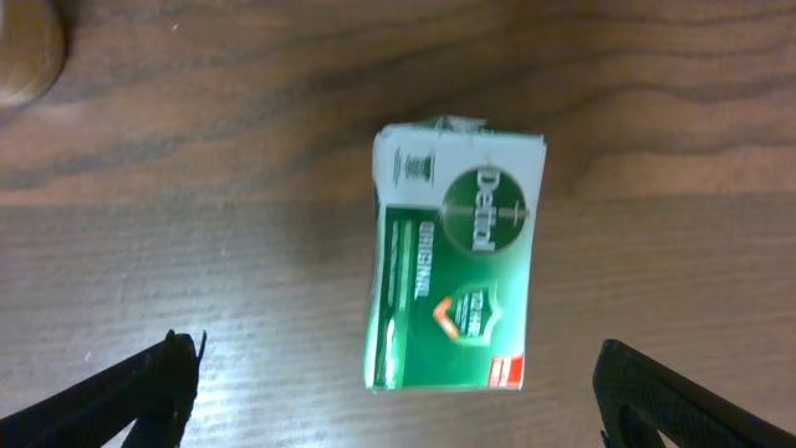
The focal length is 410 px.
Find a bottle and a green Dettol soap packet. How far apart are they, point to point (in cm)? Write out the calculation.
Bottle: pixel (31, 31), depth: about 12.2 cm
Green Dettol soap packet: pixel (457, 169), depth: about 12.3 cm
Gap across the image: about 13.6 cm
Depth gap = 12.3 - 12.2 = 0.1 cm
Distance = sqrt(gap across the image^2 + depth gap^2) = sqrt(13.6^2 + 0.1^2) = 13.6 cm
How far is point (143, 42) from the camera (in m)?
0.138
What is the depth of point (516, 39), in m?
0.150
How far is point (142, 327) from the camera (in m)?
0.148
